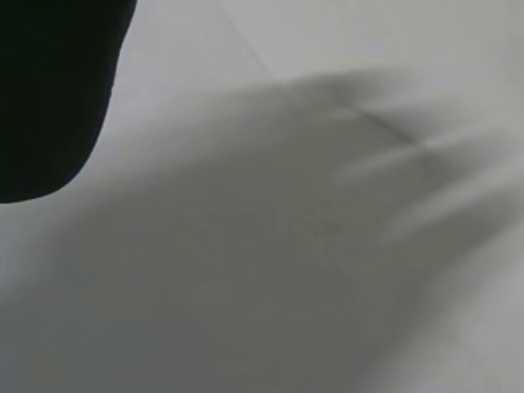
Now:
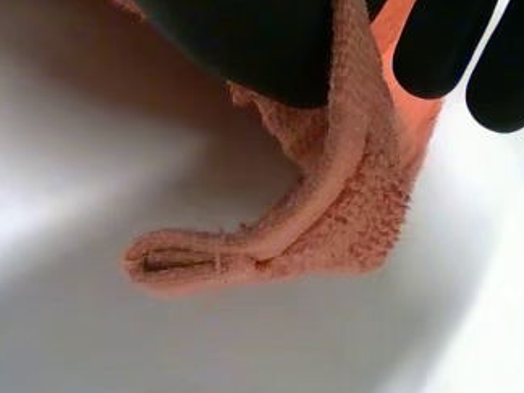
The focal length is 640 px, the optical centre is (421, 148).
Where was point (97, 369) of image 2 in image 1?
out of view
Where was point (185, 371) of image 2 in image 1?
out of view
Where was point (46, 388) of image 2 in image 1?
out of view
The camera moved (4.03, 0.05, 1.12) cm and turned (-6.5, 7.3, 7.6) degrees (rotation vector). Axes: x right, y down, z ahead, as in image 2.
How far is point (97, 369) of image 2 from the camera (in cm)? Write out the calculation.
Same point in image 1: out of view, so can't triangulate
Depth ≈ 13.8 cm
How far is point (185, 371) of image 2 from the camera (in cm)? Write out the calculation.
Same point in image 1: out of view, so can't triangulate
Depth ≈ 14.9 cm
